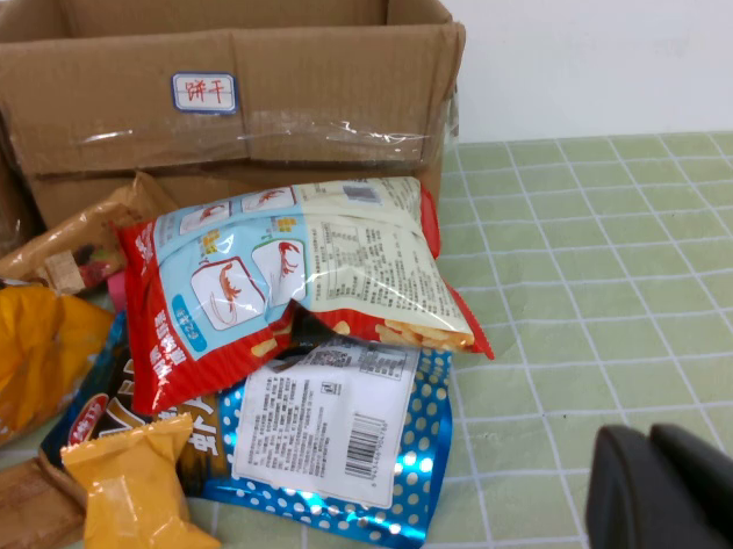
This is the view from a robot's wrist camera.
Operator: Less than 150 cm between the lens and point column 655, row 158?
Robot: yes
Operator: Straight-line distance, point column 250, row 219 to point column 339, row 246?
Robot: about 0.054 m
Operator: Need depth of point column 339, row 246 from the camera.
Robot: about 0.372 m
